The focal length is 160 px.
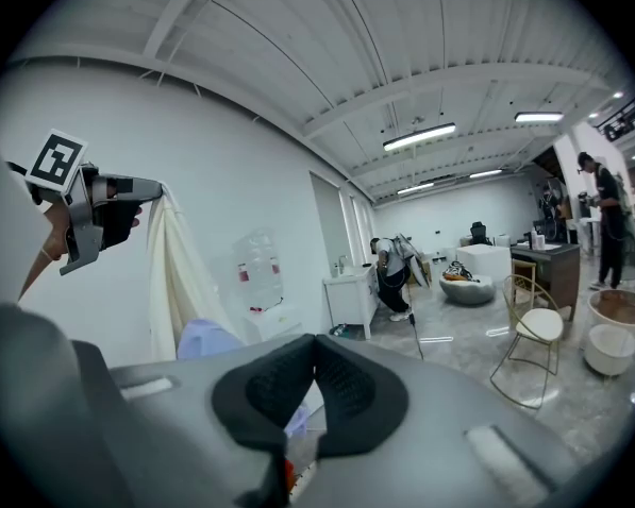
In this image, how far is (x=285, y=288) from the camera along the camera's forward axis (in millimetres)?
1403

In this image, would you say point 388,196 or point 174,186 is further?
point 388,196

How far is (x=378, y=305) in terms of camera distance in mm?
2354

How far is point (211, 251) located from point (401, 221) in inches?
200.47

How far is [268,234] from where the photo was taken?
0.944 meters

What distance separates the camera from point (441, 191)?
3.903 metres

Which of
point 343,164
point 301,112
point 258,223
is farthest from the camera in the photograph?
point 343,164

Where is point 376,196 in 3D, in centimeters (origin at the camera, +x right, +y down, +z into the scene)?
(178.4, -176.9, 455.4)

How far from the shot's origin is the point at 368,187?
4389mm

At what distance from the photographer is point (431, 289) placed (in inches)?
104.08

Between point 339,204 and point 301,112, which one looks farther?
point 339,204

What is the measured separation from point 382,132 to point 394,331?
9.562 ft

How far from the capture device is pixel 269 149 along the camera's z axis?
4.982 feet

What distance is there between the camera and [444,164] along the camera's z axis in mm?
3183

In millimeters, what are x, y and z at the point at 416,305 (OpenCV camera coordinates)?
(1548, 806, 2202)

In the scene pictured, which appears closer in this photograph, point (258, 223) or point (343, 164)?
point (258, 223)

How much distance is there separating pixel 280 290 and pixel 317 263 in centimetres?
100.5

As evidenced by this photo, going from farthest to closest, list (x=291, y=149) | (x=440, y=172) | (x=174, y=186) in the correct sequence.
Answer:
(x=440, y=172), (x=291, y=149), (x=174, y=186)

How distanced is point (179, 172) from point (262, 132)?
43.36 inches

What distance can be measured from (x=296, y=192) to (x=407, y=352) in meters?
2.083

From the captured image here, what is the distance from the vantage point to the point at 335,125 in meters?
1.877

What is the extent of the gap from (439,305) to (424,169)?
3.568 meters

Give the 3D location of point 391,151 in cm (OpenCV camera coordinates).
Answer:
(148.4, -204.6, 269.3)
